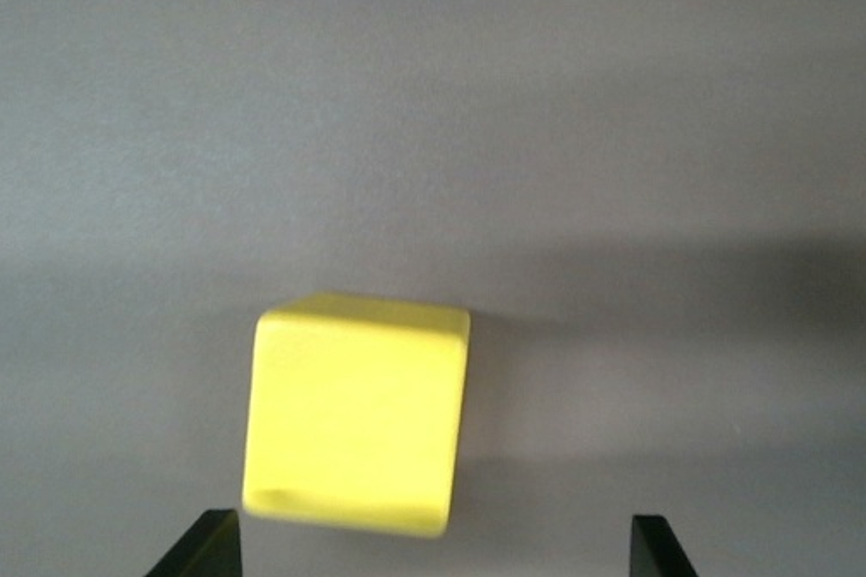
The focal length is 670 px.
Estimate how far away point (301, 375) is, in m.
0.158
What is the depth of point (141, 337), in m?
0.205
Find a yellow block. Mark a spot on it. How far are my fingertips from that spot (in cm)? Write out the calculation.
Where the fingertips would meet: pixel (441, 531), depth ≈ 16.4 cm
Yellow block: pixel (356, 376), depth ≈ 15.8 cm
Forward = object depth - fingertip depth = 15.8 - 16.4 = -0.6 cm
Right of the fingertips ≈ -2.0 cm
Down from the fingertips ≈ -3.9 cm
Total distance = sqrt(forward^2 + right^2 + down^2) = sqrt((-0.6)^2 + (-2.0)^2 + (-3.9)^2) = 4.4 cm
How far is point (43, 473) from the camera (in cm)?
21.0
